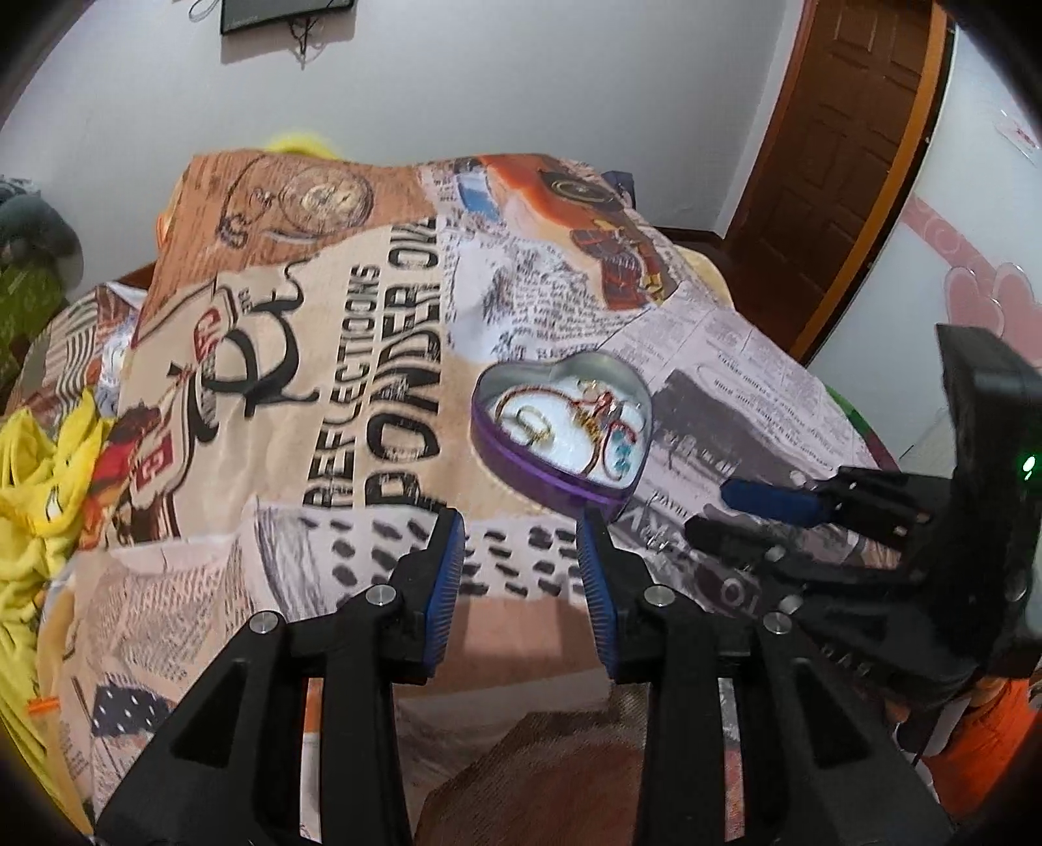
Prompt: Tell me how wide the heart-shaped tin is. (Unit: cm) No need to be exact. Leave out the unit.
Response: 9

